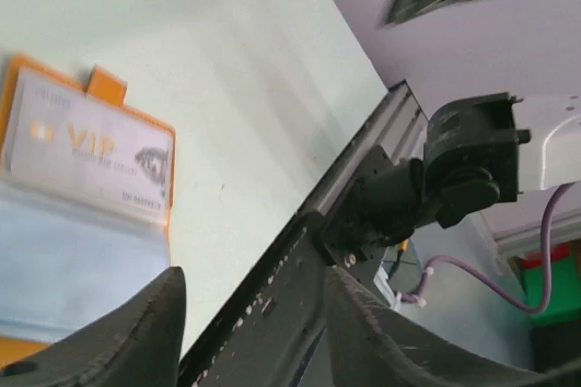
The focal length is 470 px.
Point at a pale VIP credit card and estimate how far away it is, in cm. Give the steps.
Pixel: (88, 150)
Edges: (10, 121), (169, 165)
Size in the image = sqrt((169 - 10)**2 + (165 - 121)**2) = 165 px
Actual size ~ 8.9 cm
Distance from the camera = focal length * actual size / size in the image = 470 * 8.9 / 165 = 25.4 cm
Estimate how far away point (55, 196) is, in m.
0.229
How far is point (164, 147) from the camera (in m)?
0.287
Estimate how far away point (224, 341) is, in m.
0.285
